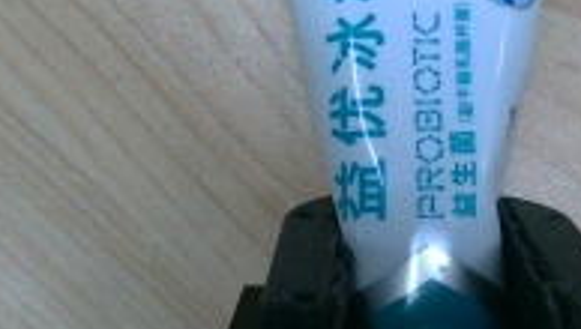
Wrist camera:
For this image, determine the depth of the toothpaste tube at (x=414, y=103). I'd estimate 7.4 cm.
Compute the depth of point (x=507, y=267) in camera coordinates. Somewhere near 7.6 cm.
Give me the range from the camera to point (x=172, y=327). About 11.3 cm from the camera.
Tell me if point (x=88, y=7) is nearer to the camera than 9 cm. No
Please report the distance between the lens and point (x=462, y=210). Close to 7.4 cm.
please estimate depth for point (x=205, y=243) Somewhere near 11.3 cm.
Point (x=477, y=300) is how far from the camera? The depth is 7.3 cm.
